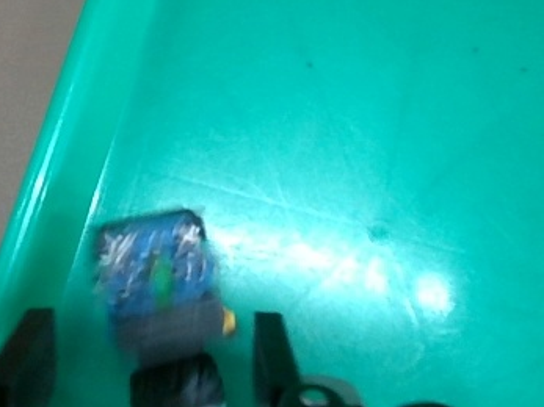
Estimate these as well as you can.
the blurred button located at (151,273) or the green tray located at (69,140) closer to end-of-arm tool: the blurred button
